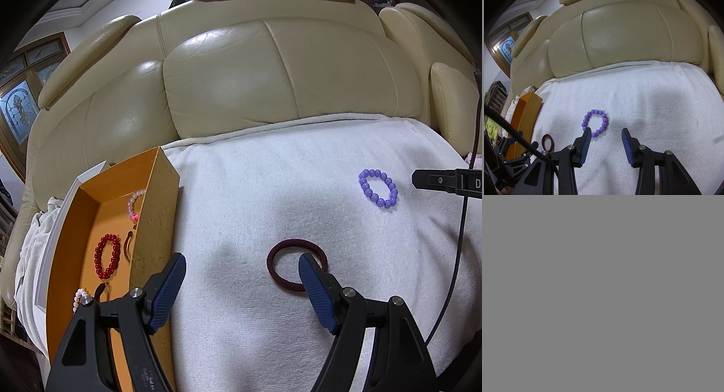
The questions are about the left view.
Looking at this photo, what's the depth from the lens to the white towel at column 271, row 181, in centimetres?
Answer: The white towel at column 271, row 181 sits about 22.2 centimetres away.
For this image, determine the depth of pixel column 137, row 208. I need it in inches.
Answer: That's 9.5 inches.
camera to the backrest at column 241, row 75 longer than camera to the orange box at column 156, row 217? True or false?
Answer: True
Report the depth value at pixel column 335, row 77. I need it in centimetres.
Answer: Depth: 25.2 centimetres.
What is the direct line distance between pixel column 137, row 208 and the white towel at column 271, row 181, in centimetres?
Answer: My estimate is 19.2 centimetres.
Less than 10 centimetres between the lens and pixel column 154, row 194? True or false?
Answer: False
